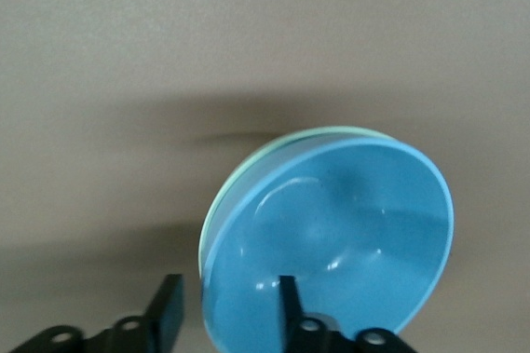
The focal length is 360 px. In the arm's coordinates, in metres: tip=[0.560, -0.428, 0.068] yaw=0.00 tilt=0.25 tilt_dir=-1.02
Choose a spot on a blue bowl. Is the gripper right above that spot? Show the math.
Blue bowl: pixel (344, 209)
Where the gripper would land: (224, 249)
Gap right in the picture: about 0.074 m
Gap up in the picture: about 0.013 m
Picture right, in the arm's axes = (cos(yaw), sin(yaw)) = (cos(0.00), sin(0.00)) = (1.000, 0.000)
Picture up, in the arm's axes = (-sin(yaw), cos(yaw)) = (0.000, 1.000)
Move = gap right * picture right + gap up * picture up = 0.074 * (1.000, 0.000) + 0.013 * (0.000, 1.000) = (0.074, 0.013) m
Target = tip + move = (0.560, -0.428) + (0.074, 0.013) = (0.634, -0.415) m
Distance to move = sqrt(0.074^2 + 0.013^2) = 0.075 m
Lined up (within 0.02 m)? 0.075 >= 0.02, so no
